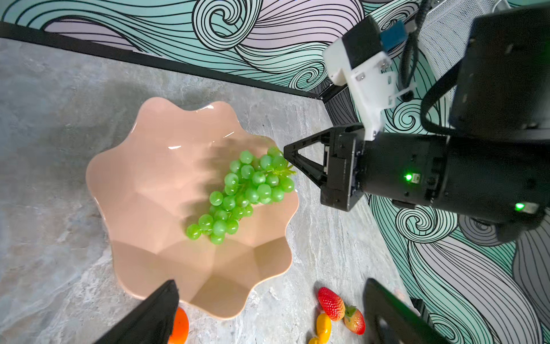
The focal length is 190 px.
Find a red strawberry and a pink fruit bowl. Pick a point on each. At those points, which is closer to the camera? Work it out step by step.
Red strawberry: at (333, 305), depth ≈ 34.2 cm
Pink fruit bowl: at (151, 181), depth ≈ 23.8 cm
Comparison: 23.8 < 34.2
Closer: pink fruit bowl
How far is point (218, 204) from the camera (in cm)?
26.4
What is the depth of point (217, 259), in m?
0.255
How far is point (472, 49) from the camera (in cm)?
11.2
